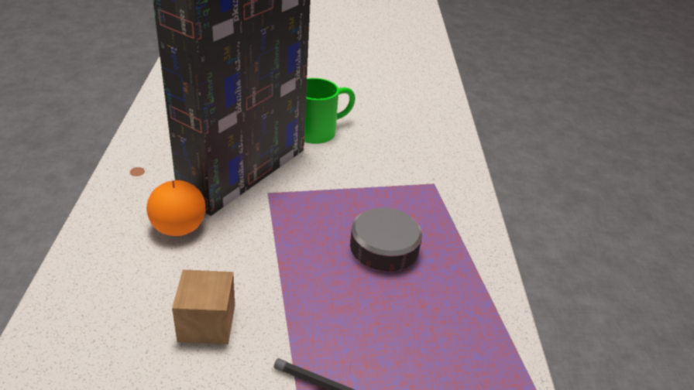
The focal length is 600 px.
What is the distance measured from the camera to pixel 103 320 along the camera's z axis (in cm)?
62.4

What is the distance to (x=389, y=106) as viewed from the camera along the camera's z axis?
1019 millimetres

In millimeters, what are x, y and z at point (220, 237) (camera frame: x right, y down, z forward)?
(-154, 52, 734)

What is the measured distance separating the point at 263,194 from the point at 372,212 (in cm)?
15.8

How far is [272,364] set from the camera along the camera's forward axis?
59.9cm

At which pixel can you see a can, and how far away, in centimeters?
(386,239), 70.4 centimeters

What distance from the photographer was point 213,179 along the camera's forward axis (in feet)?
2.414

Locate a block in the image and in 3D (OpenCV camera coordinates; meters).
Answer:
[204,306], at (-0.138, 0.108, 0.582)

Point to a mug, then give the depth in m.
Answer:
(324, 109), 0.877 m

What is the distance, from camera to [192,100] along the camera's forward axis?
0.669 metres

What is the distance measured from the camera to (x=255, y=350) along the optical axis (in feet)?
2.002

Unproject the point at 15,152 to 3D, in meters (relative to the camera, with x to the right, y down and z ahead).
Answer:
(-1.017, -0.132, 1.848)

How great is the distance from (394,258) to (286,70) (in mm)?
278

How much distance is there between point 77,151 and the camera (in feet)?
6.156

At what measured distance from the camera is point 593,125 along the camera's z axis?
2262 millimetres

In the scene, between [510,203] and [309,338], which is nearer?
[309,338]

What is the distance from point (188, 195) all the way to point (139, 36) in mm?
2076

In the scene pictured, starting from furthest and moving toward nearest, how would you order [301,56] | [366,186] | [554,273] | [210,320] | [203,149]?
1. [554,273]
2. [366,186]
3. [301,56]
4. [203,149]
5. [210,320]

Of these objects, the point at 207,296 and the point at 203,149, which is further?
the point at 203,149

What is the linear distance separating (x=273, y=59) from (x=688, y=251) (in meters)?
1.501
